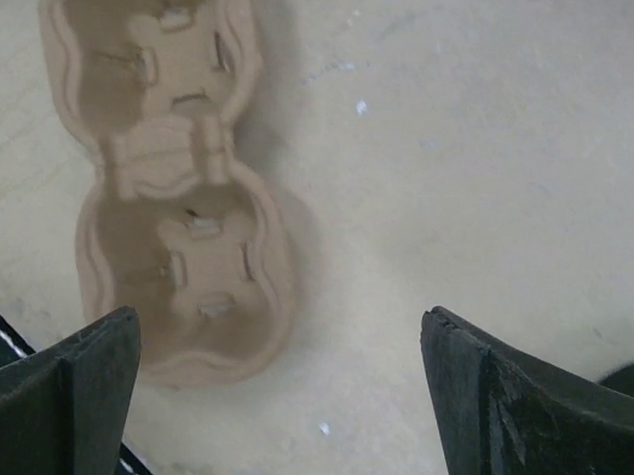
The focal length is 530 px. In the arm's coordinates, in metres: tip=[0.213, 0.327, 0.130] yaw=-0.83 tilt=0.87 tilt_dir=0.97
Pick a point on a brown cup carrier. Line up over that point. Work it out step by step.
Brown cup carrier: pixel (149, 36)
Where the gripper would land: (345, 279)
Error right in the picture ≈ -0.103 m
Error up in the picture ≈ 0.127 m
Picture right, in the arm's axes = (cos(yaw), sin(yaw)) = (cos(-0.83), sin(-0.83)) = (0.675, -0.738)
Picture up, in the arm's axes = (-sin(yaw), cos(yaw)) = (0.738, 0.675)
Move = error right × picture right + error up × picture up = -0.103 × (0.675, -0.738) + 0.127 × (0.738, 0.675) = (0.024, 0.162) m
Target = tip + move = (0.213, 0.327) + (0.024, 0.162) = (0.237, 0.489) m
Length of the move = √(0.024² + 0.162²) = 0.164 m
Lined up before moving (within 0.02 m)? 0.164 ≥ 0.02, so no
